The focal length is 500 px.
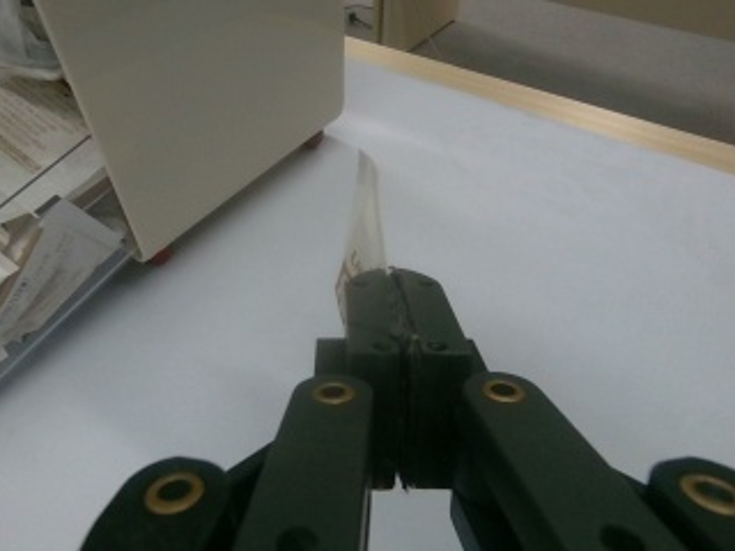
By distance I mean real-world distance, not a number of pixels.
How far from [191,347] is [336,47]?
17.4 centimetres

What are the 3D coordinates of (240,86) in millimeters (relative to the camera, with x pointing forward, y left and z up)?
(219, 57, 84)

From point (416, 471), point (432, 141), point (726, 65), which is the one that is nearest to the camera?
point (416, 471)

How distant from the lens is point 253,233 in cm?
25.8

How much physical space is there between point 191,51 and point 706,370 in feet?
0.811

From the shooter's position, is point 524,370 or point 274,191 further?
point 274,191

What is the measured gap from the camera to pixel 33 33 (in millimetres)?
144

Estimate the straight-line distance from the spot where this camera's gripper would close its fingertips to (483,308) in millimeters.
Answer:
130

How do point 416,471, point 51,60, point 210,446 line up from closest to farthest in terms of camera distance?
point 416,471, point 51,60, point 210,446

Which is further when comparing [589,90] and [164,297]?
[589,90]

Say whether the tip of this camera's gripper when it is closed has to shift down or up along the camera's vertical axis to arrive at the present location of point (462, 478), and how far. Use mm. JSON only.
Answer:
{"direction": "down", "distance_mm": 25}

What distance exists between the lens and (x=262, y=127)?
0.808 ft

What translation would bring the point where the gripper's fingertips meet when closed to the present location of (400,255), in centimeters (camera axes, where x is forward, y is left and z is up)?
(13.9, -1.3, 1.6)

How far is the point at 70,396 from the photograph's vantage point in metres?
0.194

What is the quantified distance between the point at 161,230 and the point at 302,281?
0.068 metres

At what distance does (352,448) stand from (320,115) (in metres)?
0.250

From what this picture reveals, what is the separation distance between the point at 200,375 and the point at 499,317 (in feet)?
0.436

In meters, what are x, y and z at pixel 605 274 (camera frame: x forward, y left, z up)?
(0.250, -0.116, 0.001)

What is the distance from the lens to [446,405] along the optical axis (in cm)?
8.1

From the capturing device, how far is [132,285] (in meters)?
0.231

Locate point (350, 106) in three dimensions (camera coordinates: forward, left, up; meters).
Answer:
(0.341, 0.012, 0.115)

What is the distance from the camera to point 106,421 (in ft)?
0.617

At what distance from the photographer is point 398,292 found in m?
0.110

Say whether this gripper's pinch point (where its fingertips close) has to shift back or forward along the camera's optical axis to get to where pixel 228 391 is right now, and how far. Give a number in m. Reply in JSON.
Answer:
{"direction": "forward", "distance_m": 0.086}

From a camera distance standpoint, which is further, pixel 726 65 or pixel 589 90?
pixel 726 65

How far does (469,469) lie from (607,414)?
0.496 ft

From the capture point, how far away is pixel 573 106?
38.2cm
